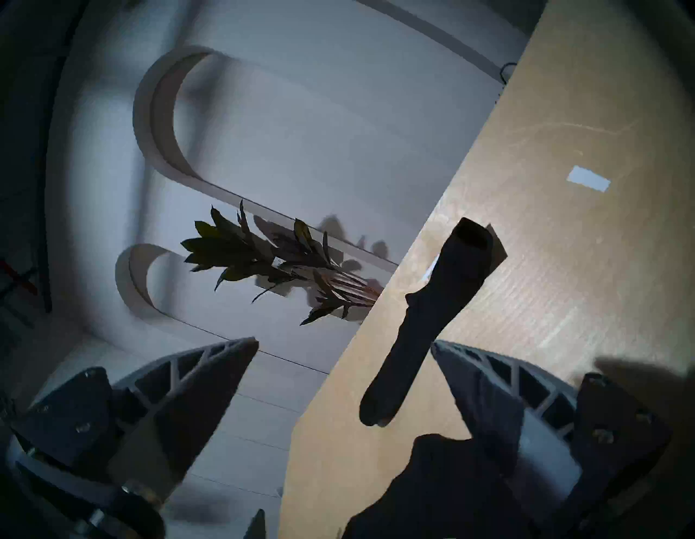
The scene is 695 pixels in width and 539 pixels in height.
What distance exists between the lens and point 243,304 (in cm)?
215.4

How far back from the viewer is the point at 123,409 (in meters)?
0.060

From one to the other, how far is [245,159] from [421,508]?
186.4 cm

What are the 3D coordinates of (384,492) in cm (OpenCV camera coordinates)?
(4.5, 25.1, 26.4)

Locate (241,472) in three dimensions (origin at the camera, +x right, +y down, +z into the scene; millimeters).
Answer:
(-788, 1580, 1819)

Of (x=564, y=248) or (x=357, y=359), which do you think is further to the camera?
(x=357, y=359)

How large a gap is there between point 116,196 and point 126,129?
0.460 m

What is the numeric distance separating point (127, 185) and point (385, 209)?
1.739 metres

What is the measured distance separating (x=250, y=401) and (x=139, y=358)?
1.109 meters

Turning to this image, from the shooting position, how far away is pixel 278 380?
2.309 meters

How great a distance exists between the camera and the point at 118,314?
6.542 ft

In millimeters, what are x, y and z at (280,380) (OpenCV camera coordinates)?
(-566, 1003, 2309)

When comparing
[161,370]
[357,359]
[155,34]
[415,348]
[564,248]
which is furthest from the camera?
[155,34]

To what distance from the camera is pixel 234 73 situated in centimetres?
141.5

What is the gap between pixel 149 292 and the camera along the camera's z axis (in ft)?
6.958

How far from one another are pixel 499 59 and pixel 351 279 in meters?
1.672

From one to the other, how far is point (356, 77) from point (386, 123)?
33.9 centimetres

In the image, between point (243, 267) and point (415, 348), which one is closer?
point (415, 348)

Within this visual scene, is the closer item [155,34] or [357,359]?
[357,359]

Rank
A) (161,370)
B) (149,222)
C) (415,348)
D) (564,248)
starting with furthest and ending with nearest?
(149,222)
(415,348)
(564,248)
(161,370)

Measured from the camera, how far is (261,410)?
2.359 m

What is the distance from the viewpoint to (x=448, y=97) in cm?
131.8

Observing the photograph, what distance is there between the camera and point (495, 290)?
0.240 meters
